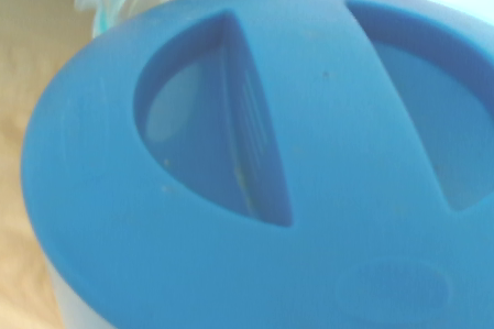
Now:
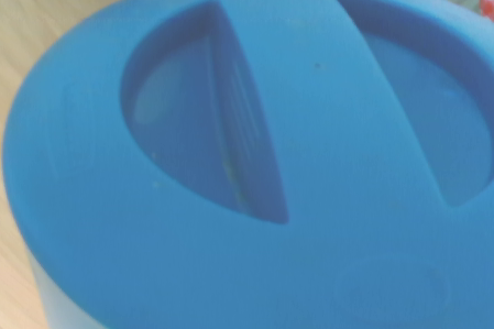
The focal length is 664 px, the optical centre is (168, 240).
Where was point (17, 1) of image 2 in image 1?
out of view
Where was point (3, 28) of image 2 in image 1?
out of view
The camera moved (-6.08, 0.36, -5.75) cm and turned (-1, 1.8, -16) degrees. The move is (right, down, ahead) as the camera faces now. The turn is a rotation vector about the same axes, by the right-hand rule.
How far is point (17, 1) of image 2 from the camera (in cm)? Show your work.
In image 1: out of view, so can't triangulate
Estimated depth ≈ 57.2 cm
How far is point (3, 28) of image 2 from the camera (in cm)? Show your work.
In image 1: out of view, so can't triangulate
Estimated depth ≈ 56.4 cm
